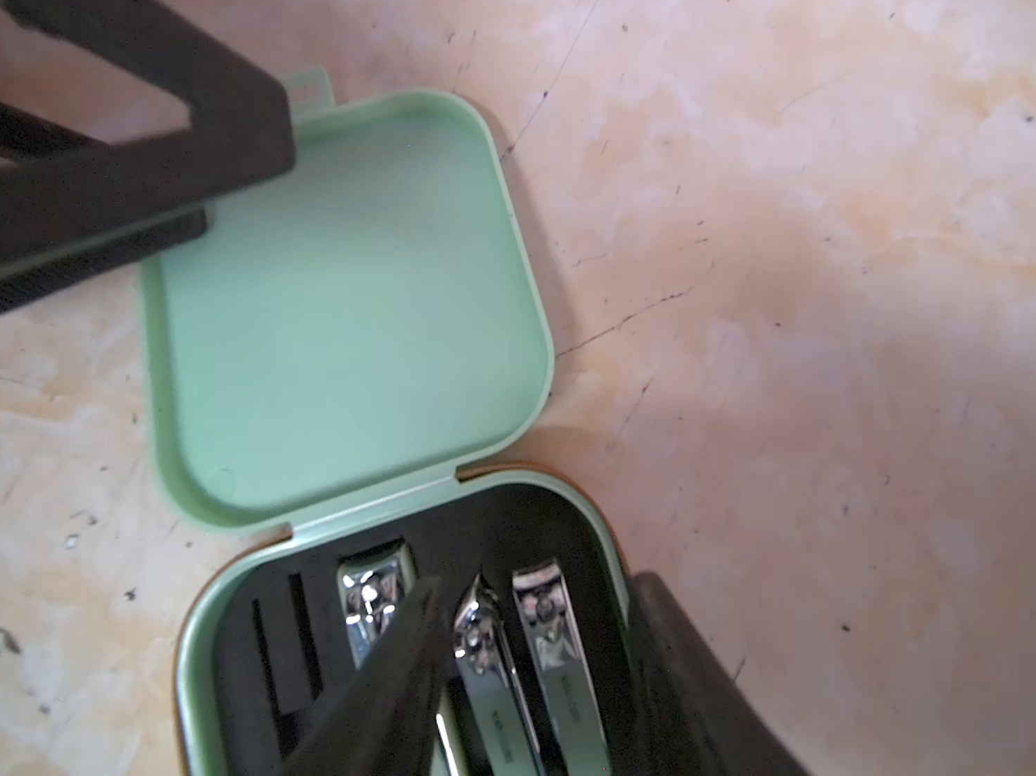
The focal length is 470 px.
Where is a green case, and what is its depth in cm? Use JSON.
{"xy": [350, 302], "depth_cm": 14.2}
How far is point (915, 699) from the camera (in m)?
0.129
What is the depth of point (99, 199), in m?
0.069
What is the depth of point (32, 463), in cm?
13.6
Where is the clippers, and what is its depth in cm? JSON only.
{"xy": [542, 635], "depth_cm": 12.1}
